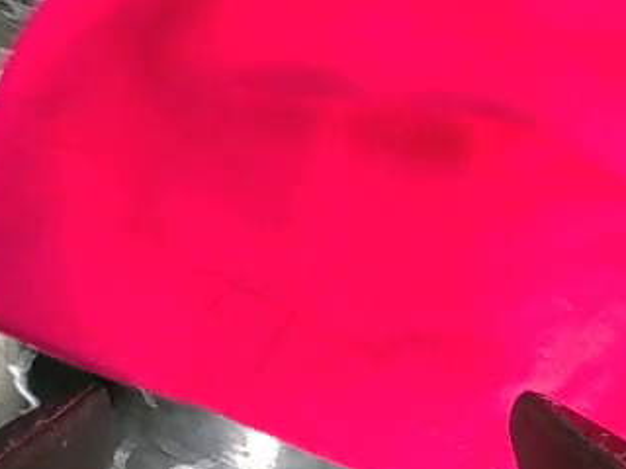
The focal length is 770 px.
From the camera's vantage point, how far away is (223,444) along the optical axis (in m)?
0.159

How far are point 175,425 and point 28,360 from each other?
3.2 cm

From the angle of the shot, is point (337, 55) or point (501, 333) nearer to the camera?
point (337, 55)

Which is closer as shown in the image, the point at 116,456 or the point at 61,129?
the point at 61,129

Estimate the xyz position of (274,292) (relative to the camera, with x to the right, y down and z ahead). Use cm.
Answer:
(-0.7, 1.1, 14.9)

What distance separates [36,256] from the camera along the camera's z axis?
0.454 ft

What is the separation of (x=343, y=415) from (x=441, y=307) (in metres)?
0.031

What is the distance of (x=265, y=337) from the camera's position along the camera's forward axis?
5.94 inches

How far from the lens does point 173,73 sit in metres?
0.135

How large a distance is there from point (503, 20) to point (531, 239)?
1.67 inches

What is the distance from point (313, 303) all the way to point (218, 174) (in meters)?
0.032

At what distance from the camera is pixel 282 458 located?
16.2 centimetres

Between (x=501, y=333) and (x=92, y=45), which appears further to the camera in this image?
(x=501, y=333)

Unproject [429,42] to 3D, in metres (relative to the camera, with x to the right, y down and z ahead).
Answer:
(0.021, -0.034, 0.139)

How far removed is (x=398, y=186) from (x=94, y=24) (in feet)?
0.199

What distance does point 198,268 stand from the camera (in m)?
0.145

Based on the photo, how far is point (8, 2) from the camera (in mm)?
133

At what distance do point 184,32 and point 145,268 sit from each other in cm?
4.3

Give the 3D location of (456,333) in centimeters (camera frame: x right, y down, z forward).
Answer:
(3.0, 2.1, 15.8)

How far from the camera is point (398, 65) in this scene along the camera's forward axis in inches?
5.49

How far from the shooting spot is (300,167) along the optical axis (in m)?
0.143
